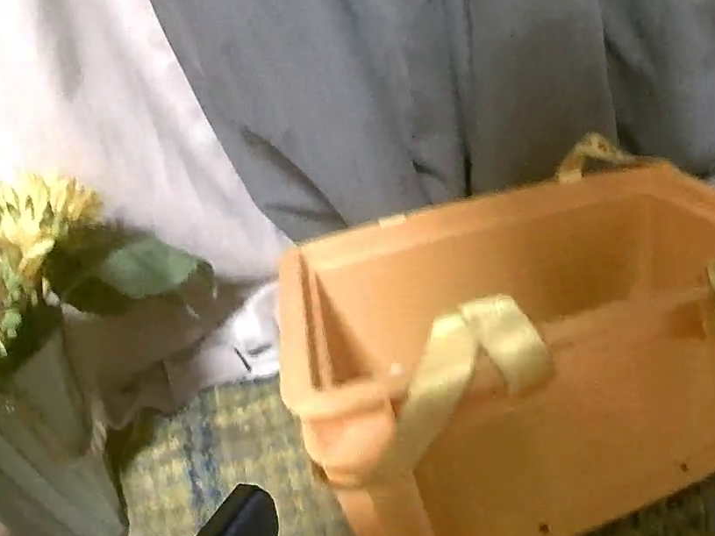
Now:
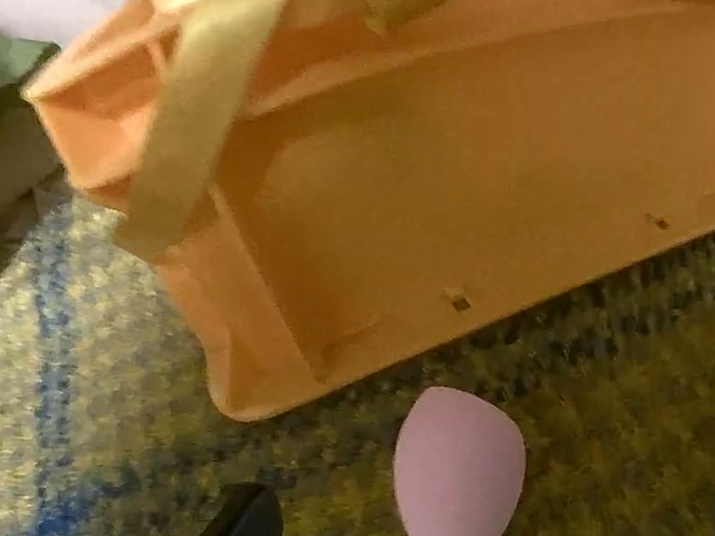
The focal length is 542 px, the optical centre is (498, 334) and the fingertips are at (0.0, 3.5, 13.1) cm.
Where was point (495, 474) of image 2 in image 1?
out of view
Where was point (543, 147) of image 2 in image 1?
[604, 434]
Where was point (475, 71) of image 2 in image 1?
[564, 401]
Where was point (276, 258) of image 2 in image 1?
[432, 502]
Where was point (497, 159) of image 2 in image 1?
[574, 444]
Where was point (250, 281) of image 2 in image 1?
[418, 517]
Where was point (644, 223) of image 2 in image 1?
[671, 467]
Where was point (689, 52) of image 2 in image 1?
[704, 358]
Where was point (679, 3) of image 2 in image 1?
[694, 341]
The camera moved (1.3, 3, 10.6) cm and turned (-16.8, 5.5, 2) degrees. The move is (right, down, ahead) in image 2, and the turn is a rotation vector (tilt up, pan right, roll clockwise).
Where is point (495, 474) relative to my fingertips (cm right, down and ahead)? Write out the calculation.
Match in image 1: out of view, so can't triangulate
Depth by eye ≈ 14.2 cm
Right of the camera = (x - centre x) * depth / focal length = (495 - 498) * 14.2 / 542 = -0.1 cm
Down from the camera = (y - centre y) * depth / focal length = (474 - 334) * 14.2 / 542 = 3.7 cm
From the fingertips = (right, down, depth) - fingertips = (-0.1, 3.7, 14.2) - (0.0, 3.5, 13.1) = (-0.1, 0.2, 1.1) cm
Would closing now pinch that exact spot? maybe
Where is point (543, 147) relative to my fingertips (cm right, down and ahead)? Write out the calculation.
Match in image 1: (604, 434)
Lens distortion: too large to triangulate
Depth by eye ≈ 17.0 cm
Right of the camera ≈ 1.5 cm
Down from the camera ≈ -6.1 cm
From the fingertips = (right, down, depth) - fingertips = (1.5, -6.1, 17.0) - (0.0, 3.5, 13.1) = (1.5, -9.6, 3.9) cm
Would closing now pinch that exact spot? no
